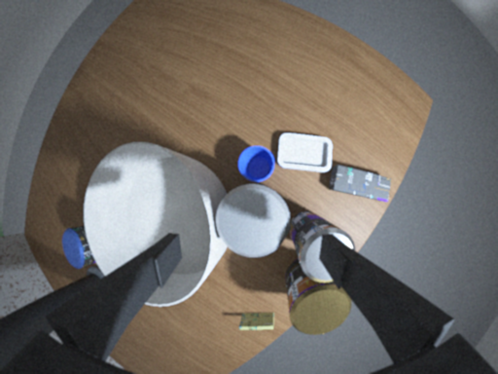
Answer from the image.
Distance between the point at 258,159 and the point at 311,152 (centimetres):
8
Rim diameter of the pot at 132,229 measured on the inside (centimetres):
21
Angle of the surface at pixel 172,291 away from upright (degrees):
0
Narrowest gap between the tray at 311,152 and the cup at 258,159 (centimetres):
1
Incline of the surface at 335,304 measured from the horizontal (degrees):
0
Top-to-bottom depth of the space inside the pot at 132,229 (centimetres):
10
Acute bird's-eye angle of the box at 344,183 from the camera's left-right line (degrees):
11
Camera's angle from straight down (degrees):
7
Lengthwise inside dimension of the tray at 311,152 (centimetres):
7
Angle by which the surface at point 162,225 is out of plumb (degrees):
90
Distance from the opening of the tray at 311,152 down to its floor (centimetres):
1
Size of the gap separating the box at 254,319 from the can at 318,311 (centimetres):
5
